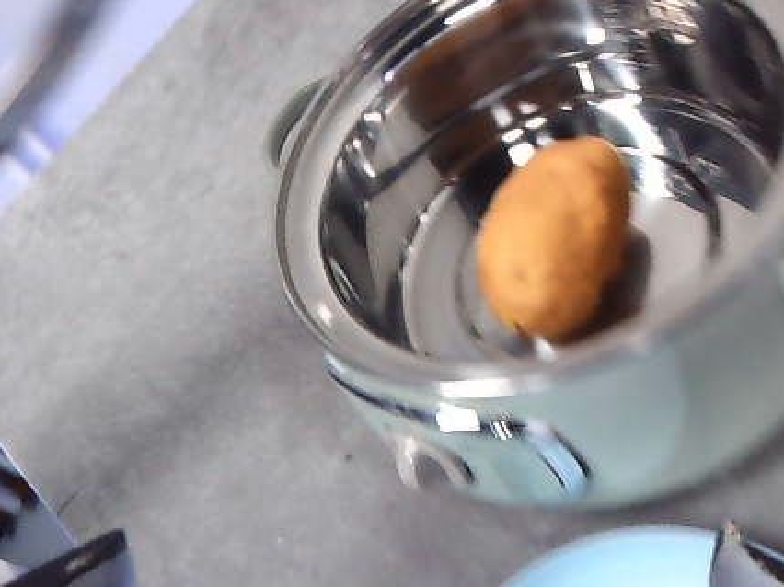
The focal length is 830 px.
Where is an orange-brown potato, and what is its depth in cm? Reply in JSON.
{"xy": [551, 240], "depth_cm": 35.4}
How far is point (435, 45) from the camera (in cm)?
39.7
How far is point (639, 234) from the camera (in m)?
0.414
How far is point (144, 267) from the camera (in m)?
0.631
